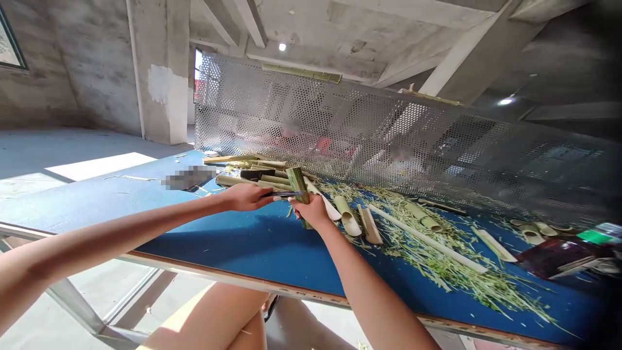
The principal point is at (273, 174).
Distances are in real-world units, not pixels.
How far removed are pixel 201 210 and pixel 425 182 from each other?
155.6cm

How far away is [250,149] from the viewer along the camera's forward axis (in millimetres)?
1063

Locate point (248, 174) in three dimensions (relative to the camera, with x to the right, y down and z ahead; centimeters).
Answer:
(-9.1, 0.0, 55.5)

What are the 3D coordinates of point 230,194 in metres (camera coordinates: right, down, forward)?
(-0.084, 0.052, 0.298)

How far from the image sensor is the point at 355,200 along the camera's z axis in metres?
0.585

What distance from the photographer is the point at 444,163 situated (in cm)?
164.9

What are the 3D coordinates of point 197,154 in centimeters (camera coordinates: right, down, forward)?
(-34.2, -11.8, 69.7)

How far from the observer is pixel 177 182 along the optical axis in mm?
438

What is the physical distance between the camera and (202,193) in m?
0.412

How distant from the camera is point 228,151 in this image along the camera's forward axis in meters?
0.853

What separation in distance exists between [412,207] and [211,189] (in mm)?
773

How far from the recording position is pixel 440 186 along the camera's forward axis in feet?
3.851

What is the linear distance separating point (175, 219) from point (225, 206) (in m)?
0.082

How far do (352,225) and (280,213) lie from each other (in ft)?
0.633

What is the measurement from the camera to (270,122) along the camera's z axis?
59.31 inches

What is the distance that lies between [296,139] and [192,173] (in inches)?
42.24

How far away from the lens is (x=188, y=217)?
0.262 meters
